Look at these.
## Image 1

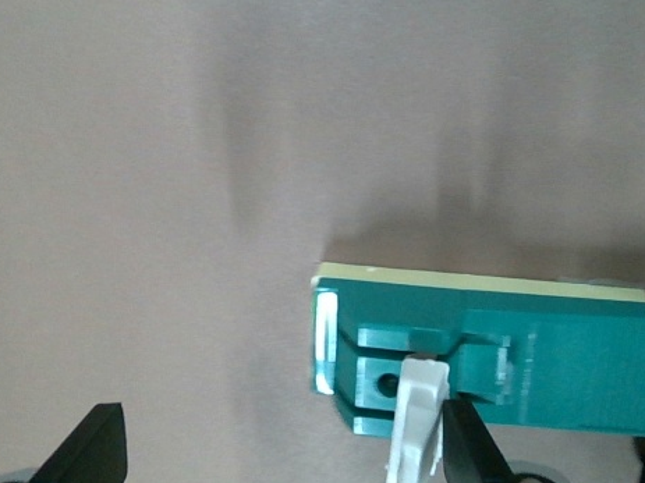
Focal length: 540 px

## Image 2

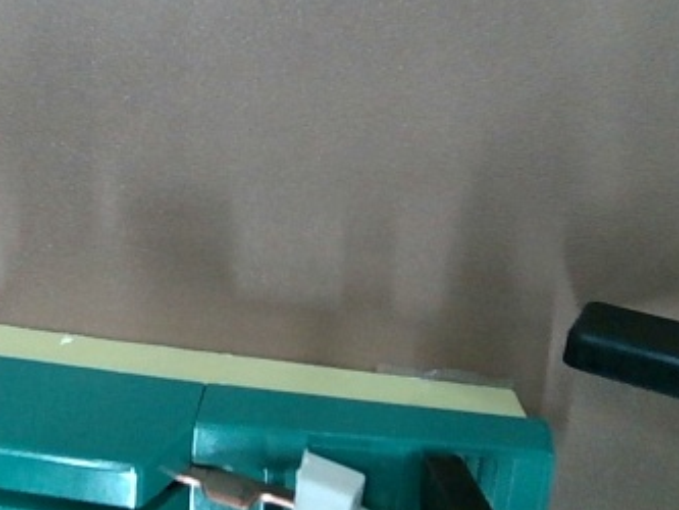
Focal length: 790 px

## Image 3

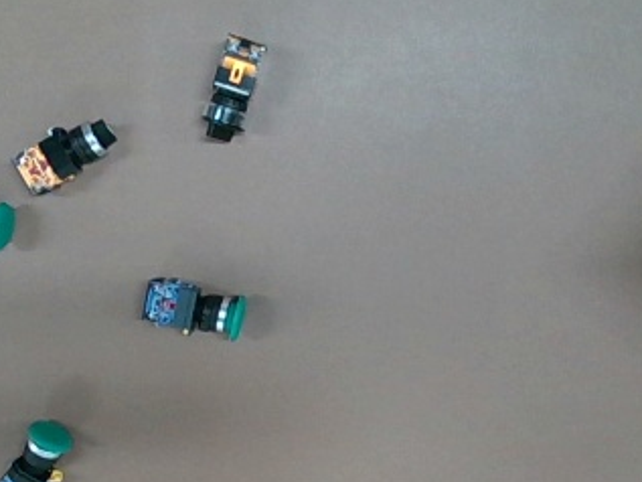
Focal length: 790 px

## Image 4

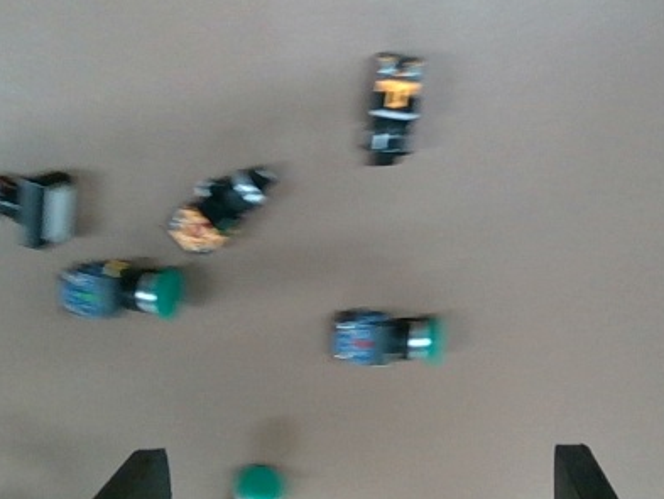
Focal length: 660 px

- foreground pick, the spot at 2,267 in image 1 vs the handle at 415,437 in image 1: The handle at 415,437 in image 1
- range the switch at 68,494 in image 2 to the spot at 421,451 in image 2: 62 millimetres
